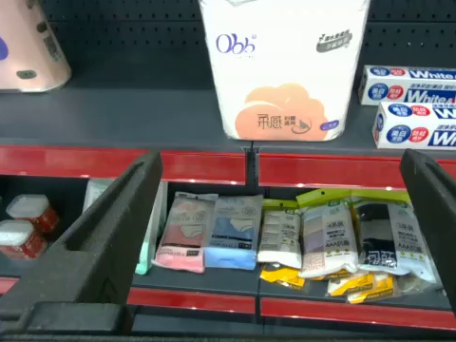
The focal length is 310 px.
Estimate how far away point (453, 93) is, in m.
0.413
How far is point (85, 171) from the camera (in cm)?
41.8
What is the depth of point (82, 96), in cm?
50.4
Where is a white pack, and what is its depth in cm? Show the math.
Position in the image: (278, 247)
Endpoints: (260, 239), (297, 239)
Span in the image = 297 - 260 = 37 px
True span ~ 8.7 cm
Depth = focal length * true span / span in the image = 310 * 8.7 / 37 = 72.9 cm
